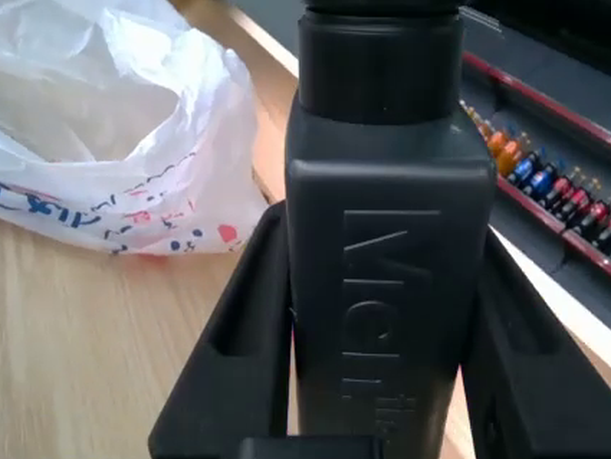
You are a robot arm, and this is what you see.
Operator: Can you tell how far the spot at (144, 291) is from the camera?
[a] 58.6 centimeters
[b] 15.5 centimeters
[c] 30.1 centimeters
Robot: c
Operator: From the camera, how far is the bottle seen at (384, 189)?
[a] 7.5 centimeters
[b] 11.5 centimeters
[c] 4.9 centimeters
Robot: a
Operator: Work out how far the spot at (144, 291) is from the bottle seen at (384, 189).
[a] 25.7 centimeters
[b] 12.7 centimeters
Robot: a
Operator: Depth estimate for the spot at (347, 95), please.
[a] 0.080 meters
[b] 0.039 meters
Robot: a
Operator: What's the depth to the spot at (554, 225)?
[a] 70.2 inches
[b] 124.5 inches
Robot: a
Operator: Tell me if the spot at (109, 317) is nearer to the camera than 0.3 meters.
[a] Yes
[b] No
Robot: a
